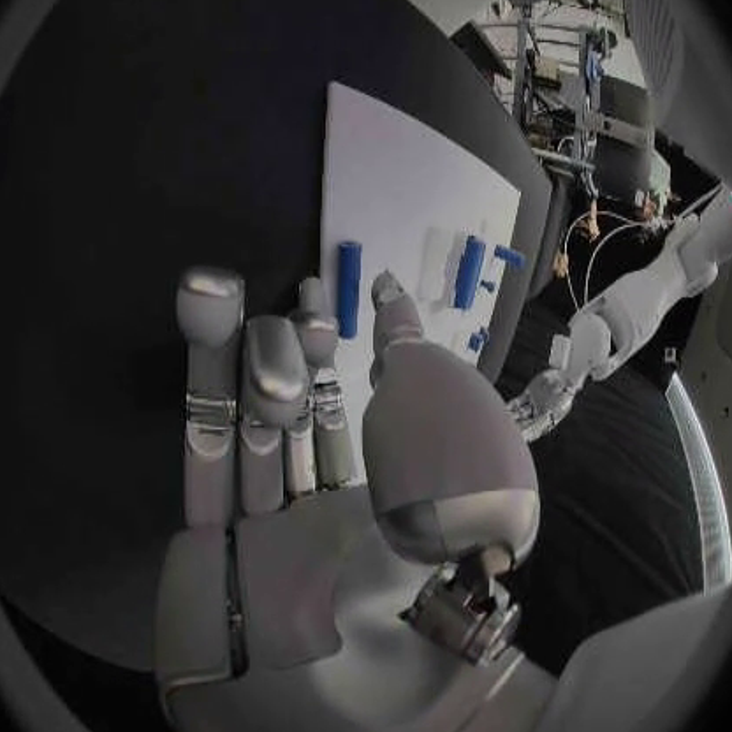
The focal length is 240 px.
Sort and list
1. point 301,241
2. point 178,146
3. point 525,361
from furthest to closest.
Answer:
point 525,361, point 301,241, point 178,146

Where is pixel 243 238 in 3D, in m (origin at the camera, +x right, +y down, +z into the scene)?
(-0.062, -0.052, 0.104)

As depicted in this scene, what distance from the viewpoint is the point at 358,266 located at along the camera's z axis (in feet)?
0.440

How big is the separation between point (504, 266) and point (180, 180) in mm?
455

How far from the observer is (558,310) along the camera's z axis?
223.7 centimetres

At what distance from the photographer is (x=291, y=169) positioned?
103 millimetres

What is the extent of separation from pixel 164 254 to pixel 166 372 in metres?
0.053

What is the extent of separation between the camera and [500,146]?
0.730 ft

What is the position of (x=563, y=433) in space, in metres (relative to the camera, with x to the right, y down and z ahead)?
(1.167, 0.334, 1.097)

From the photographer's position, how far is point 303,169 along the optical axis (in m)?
0.107

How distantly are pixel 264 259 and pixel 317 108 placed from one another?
7.4 cm

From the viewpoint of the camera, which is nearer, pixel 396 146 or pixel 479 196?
pixel 396 146

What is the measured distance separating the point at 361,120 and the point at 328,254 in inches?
2.74

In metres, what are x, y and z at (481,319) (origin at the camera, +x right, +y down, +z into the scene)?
(0.193, -0.061, 0.365)

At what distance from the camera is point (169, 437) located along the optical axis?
116 mm

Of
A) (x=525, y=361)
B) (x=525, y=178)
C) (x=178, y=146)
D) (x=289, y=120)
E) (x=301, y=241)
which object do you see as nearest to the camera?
(x=178, y=146)

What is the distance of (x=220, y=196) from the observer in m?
0.087

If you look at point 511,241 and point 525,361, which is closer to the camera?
point 511,241

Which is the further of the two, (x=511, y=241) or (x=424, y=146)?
(x=511, y=241)

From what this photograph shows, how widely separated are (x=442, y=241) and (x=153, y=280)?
225 mm

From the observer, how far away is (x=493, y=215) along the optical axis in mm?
260

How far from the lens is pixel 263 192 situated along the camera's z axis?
0.327 ft

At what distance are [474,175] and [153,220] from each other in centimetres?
27.0
